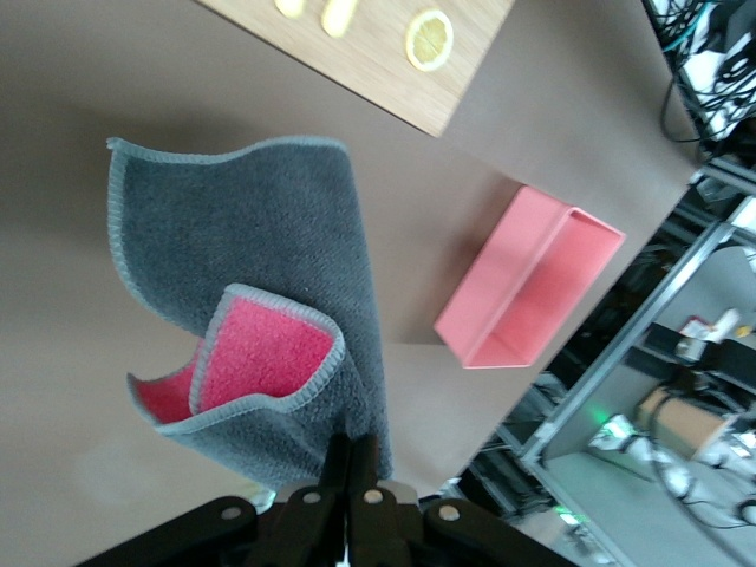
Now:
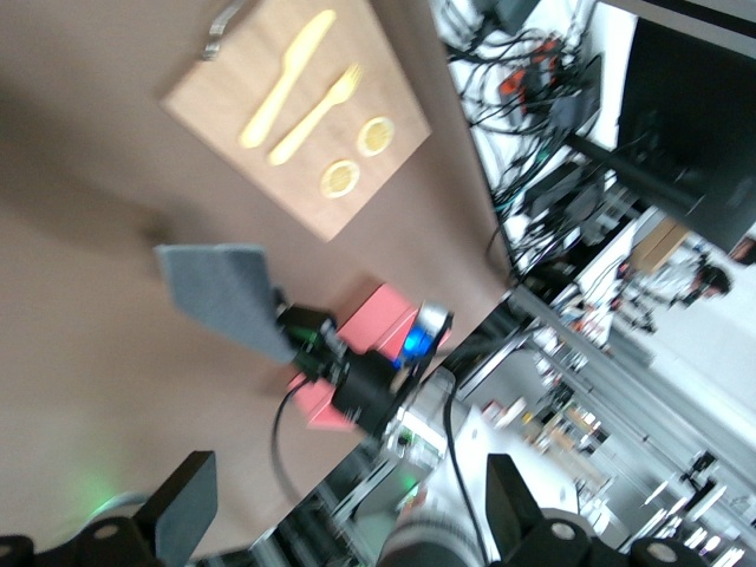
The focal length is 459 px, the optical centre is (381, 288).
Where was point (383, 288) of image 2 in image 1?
[525, 191]
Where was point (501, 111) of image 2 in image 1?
out of view
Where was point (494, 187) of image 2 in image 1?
[660, 13]
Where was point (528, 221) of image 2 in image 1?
[720, 59]
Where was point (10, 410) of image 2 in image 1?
hidden
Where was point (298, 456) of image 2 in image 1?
[463, 404]
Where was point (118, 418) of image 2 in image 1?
hidden
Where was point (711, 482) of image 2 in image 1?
out of view
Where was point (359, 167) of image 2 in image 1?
[451, 16]
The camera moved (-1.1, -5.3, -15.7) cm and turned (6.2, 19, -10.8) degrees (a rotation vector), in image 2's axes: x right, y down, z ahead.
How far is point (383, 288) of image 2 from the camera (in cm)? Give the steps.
Same point in image 1: (525, 191)
Lens distortion: small
Without the rotation = (525, 191) rotated by (-6.2, -19, 10.8) degrees = (378, 258)
Parallax in y = 258 - 288 = -30 px
Pixels from centre = 258 - 288 = -30 px
Depth = (focal length * move down - pixels from centre * move ahead) / parallax = (459 * (-5.3) - (-30) * (-15.7)) / (-30) = (-2432.7 - 471) / (-30) = -2903.7 / (-30) = 96.8 cm
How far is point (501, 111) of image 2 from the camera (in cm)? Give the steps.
Same point in image 1: out of view, so can't triangulate
Estimated depth ~ 83.5 cm
